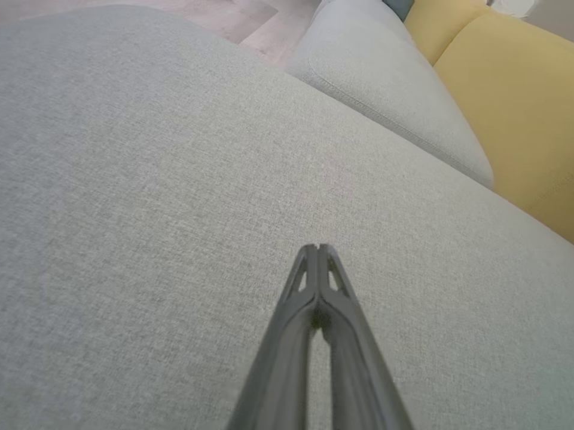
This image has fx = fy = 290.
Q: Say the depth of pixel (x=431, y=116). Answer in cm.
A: About 64.7 cm from the camera.
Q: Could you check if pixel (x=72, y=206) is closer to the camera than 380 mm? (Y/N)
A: Y.
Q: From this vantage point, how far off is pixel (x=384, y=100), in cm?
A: It's 60.5 cm away.
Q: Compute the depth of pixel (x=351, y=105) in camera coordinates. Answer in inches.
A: The camera is 23.2 in from pixel (x=351, y=105).
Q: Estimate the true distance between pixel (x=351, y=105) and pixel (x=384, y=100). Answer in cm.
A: The distance is about 7.9 cm.
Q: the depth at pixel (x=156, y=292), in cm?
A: Around 15.2 cm.
